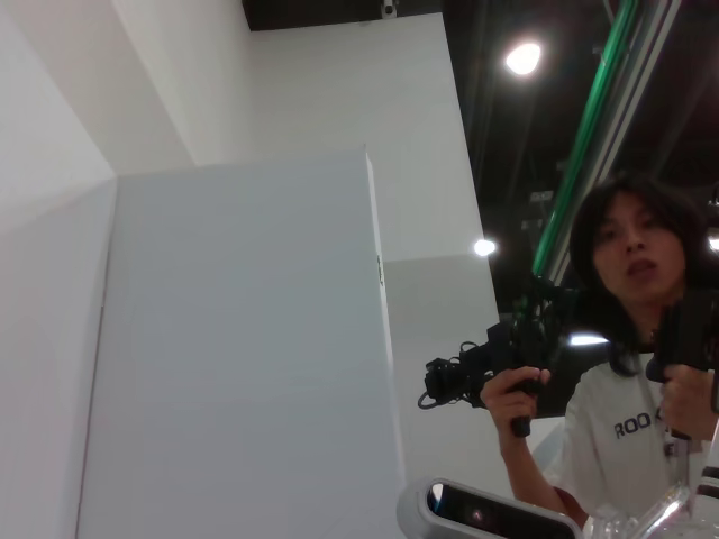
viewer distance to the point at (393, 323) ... 2.1 metres.
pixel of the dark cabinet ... Not in the image.
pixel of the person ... (636, 371)
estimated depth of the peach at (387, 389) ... No peach in this image.
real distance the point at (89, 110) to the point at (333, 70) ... 1.6 metres.
